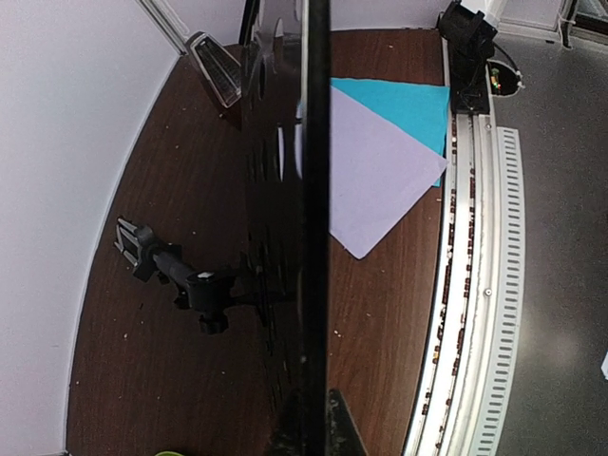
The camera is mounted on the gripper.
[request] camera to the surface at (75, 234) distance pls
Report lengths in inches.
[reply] Close to 23.5 in.
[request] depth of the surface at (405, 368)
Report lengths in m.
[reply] That's 0.396 m.
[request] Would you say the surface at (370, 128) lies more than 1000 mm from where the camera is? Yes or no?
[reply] No.
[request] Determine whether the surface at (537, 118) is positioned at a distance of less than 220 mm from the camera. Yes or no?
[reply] No.
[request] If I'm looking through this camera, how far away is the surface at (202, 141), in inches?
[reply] It's 24.7 in away.
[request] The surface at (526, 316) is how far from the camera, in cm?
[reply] Somewhere near 36.4 cm.
